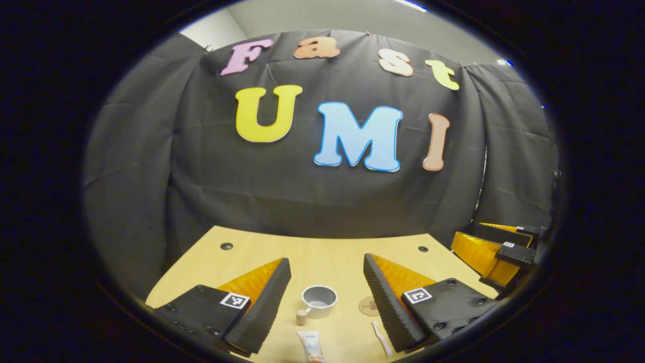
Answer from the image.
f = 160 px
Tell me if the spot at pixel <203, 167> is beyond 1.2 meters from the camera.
no
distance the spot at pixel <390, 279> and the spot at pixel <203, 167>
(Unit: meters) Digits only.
0.961
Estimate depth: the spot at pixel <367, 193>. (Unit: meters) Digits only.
0.759
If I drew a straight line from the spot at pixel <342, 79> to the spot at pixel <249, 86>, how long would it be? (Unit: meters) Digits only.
0.489
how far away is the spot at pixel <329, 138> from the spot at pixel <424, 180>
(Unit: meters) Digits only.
0.572
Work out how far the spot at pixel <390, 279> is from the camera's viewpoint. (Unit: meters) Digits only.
0.088
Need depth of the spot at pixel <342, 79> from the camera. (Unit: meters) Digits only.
0.648
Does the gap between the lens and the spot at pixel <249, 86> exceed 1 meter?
no
